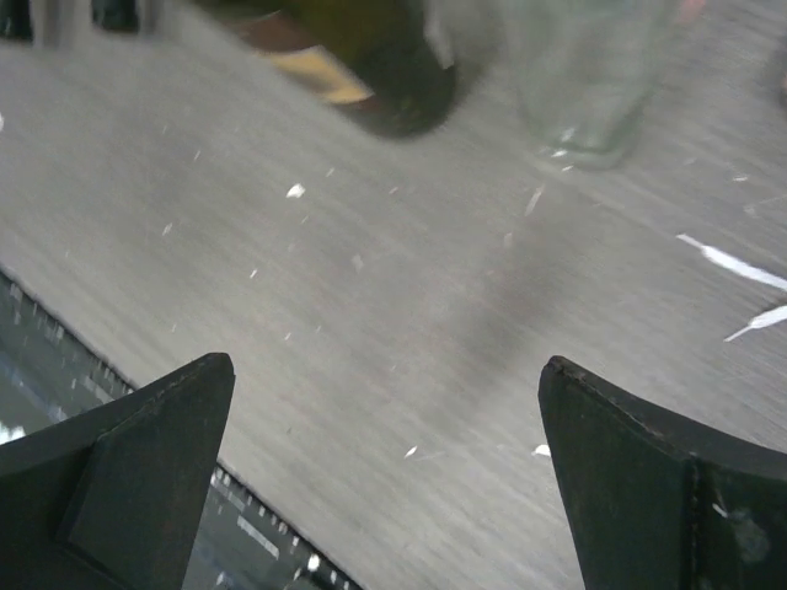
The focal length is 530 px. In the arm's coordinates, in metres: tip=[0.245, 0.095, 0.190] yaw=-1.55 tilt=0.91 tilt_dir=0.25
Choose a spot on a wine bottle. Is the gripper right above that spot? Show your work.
Wine bottle: at (364, 49)
Spot straight below the gripper: (468, 331)
Error right in the image ≈ -0.024 m
Error up in the image ≈ 0.117 m
Image right, in the arm's axes = (cos(yaw), sin(yaw)) = (cos(-1.55), sin(-1.55)) = (0.021, -1.000)
Image up, in the arm's axes = (-sin(yaw), cos(yaw)) = (1.000, 0.021)
Move = error right × image right + error up × image up = -0.024 × (0.021, -1.000) + 0.117 × (1.000, 0.021) = (0.116, 0.026) m
Goal = tip + move = (0.245, 0.095) + (0.116, 0.026) = (0.361, 0.121) m
Distance to move = √(0.116² + 0.026²) = 0.119 m
Lined up (within 0.02 m)? 0.119 ≥ 0.02, so no
